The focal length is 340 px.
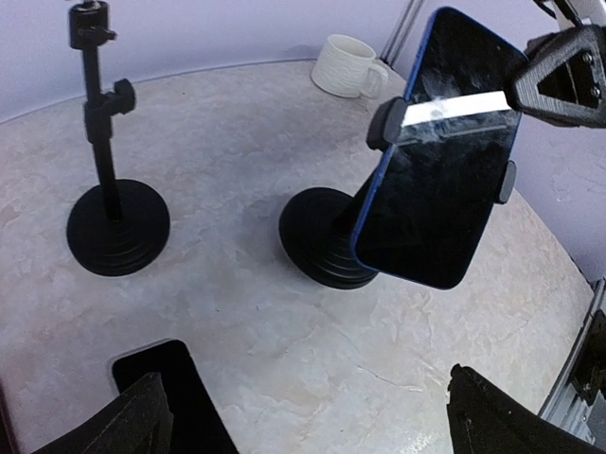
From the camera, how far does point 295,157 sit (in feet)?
1.43

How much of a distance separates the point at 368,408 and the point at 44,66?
61.1 centimetres

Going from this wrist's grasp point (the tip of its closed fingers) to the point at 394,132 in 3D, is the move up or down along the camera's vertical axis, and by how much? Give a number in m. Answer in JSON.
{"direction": "up", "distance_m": 0.095}

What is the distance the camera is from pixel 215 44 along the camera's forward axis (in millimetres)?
516

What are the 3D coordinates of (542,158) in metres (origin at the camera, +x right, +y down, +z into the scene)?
(0.488, -0.142, 0.556)

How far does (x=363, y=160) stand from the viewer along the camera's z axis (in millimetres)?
472

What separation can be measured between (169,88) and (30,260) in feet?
1.08

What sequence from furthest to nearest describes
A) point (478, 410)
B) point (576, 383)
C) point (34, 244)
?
point (576, 383), point (34, 244), point (478, 410)

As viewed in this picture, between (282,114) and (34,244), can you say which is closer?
(34,244)

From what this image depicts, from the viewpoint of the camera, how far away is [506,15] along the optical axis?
0.50m

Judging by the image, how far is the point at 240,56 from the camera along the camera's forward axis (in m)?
0.56

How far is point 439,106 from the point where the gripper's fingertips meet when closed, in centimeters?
14.0

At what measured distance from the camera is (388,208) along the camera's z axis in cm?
15.8

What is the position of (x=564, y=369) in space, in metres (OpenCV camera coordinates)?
(0.375, 0.204, 0.347)

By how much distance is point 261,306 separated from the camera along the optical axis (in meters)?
0.31

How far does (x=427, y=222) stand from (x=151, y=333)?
0.24 meters

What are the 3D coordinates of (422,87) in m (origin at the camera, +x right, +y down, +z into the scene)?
(0.057, -0.068, 0.145)

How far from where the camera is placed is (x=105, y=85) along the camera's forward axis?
448mm

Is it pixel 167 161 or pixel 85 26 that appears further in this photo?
pixel 167 161

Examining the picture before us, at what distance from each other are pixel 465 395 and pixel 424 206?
3.86 inches

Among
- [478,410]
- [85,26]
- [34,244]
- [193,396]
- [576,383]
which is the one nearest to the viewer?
[478,410]

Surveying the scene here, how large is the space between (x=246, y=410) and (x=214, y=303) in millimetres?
102

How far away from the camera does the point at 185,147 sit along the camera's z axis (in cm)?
39.9

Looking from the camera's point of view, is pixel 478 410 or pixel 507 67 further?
pixel 507 67

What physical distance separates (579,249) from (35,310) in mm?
878

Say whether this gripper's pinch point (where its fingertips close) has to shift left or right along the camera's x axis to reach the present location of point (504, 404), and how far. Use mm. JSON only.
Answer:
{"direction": "right", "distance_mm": 51}

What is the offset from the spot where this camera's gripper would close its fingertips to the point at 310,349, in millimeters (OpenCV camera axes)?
(4, 61, 199)
